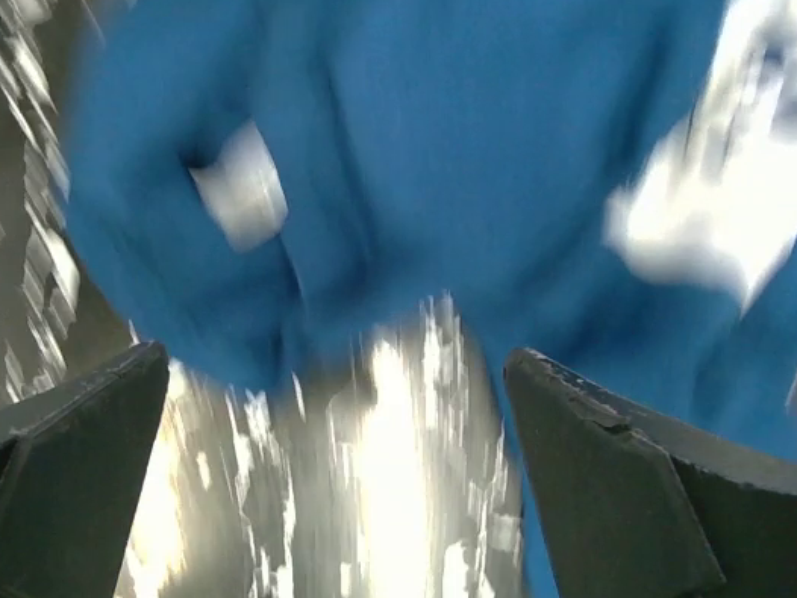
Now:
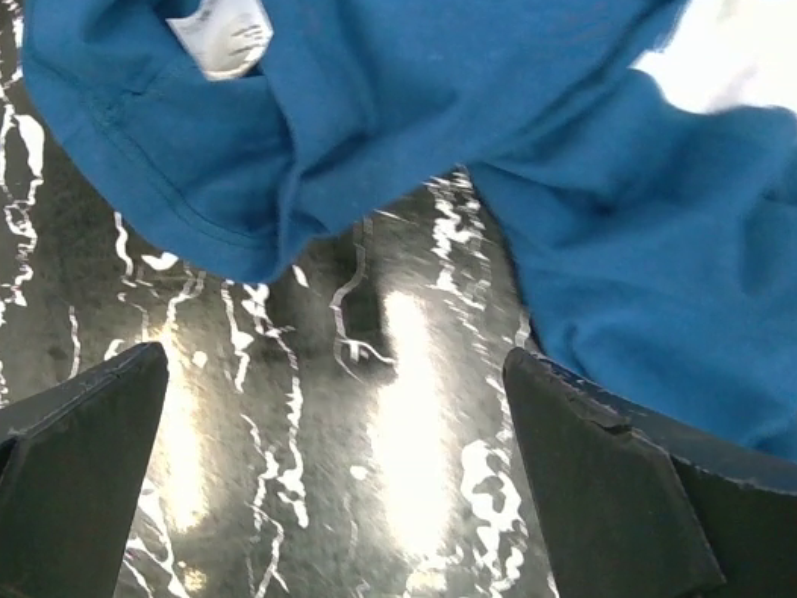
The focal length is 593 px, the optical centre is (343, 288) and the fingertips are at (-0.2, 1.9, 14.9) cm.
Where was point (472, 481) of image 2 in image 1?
[450, 577]
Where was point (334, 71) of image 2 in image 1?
[335, 219]
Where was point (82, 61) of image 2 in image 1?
[120, 212]
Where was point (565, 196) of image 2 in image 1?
[542, 332]
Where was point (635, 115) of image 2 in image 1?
[603, 272]
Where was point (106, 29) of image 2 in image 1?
[142, 183]
